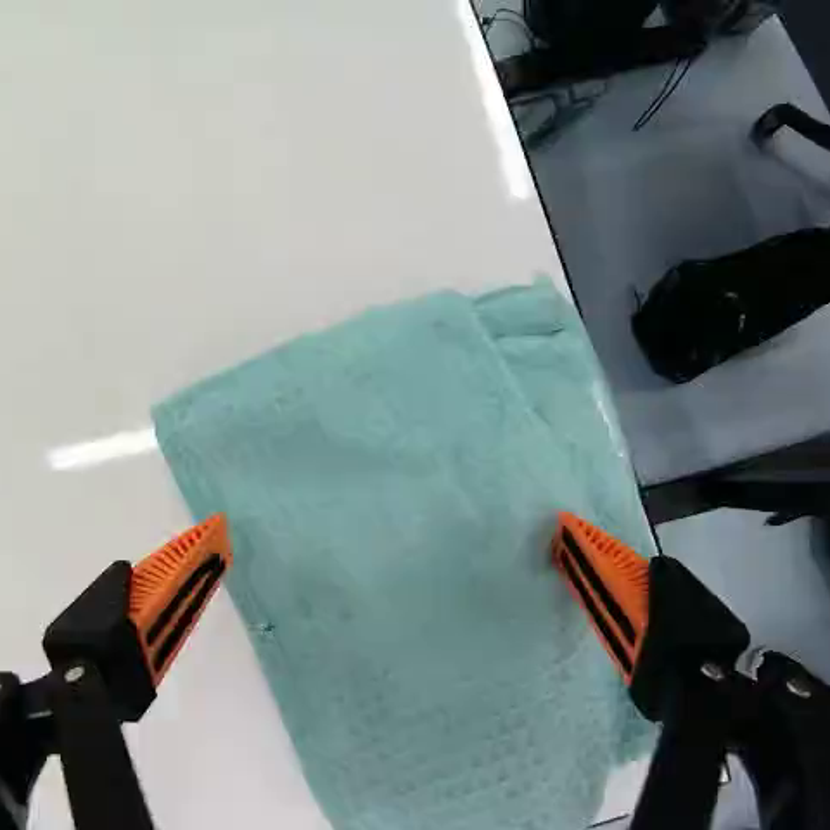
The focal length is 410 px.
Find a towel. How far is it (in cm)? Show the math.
Location: (374, 415)
Edges: (259, 663), (637, 496)
Apparent size = sqrt((637 - 259)**2 + (663 - 496)**2) = 413 px
True size ~ 19.5 cm
Distance from the camera = focal length * true size / apparent size = 410 * 19.5 / 413 = 19.4 cm
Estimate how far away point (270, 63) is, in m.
0.23
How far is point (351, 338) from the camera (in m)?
0.20
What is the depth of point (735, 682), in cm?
10.1
